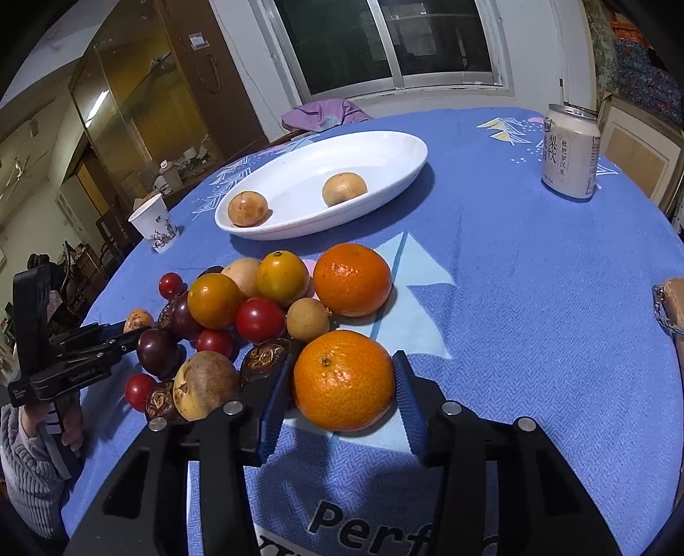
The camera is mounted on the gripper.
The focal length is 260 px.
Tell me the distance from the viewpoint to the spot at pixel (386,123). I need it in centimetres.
44.5 centimetres
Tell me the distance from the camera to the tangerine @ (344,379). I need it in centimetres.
9.7 centimetres
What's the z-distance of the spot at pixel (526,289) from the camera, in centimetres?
13.8 centimetres
